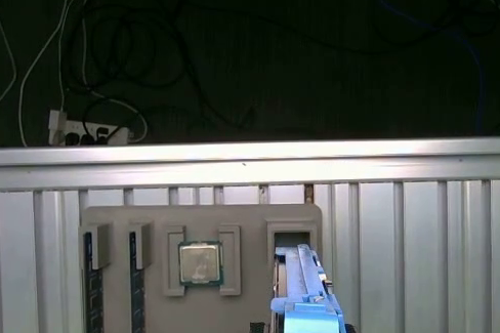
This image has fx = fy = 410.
1. depth of the grey holder
approximately 350 mm
2. depth of the processor chip
approximately 340 mm
3. Does the processor chip measure less than 20 mm from side to side? Return a boolean.
false
4. Q: distance between the processor chip at (202, 263) and the grey holder at (243, 225)?
approximately 47 mm
